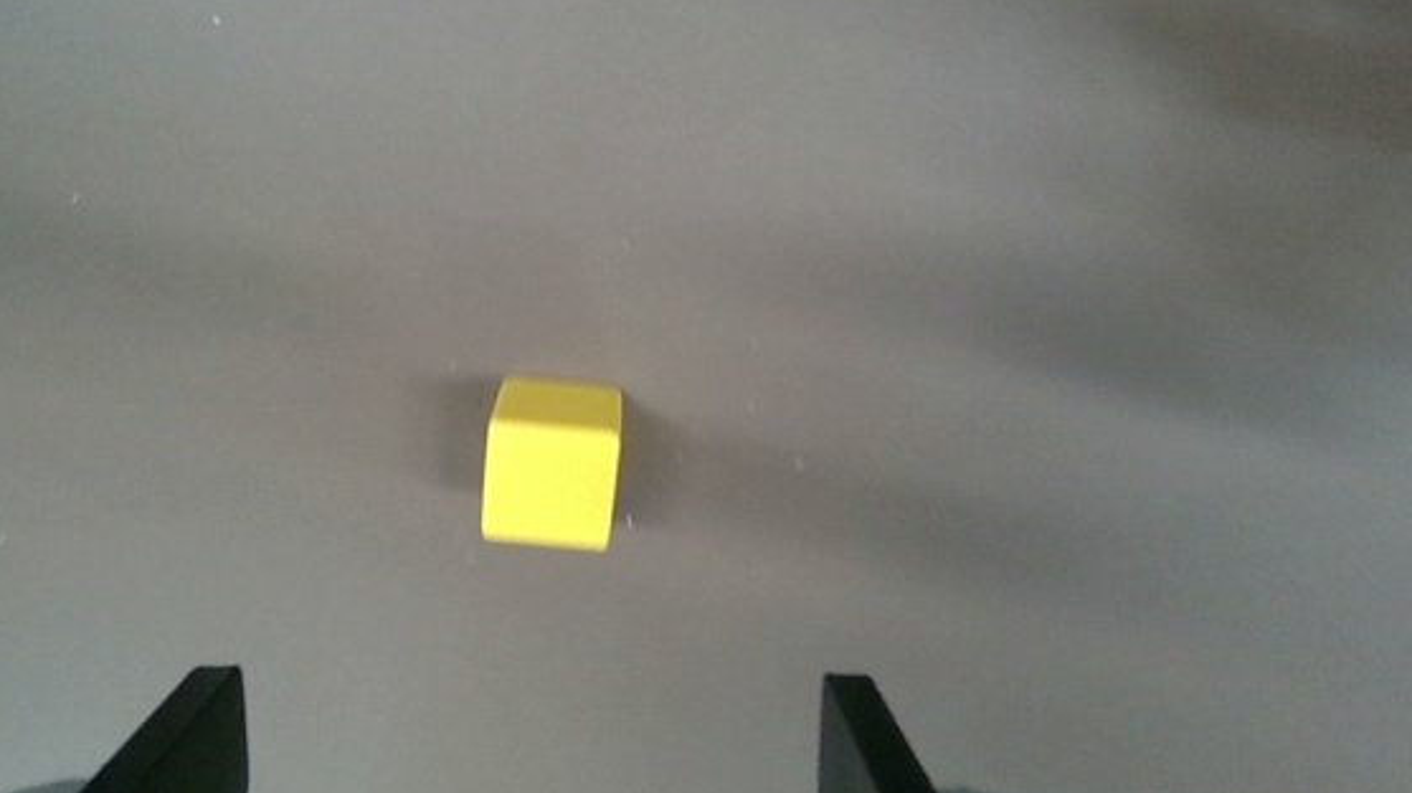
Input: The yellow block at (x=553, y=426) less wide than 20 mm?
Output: no
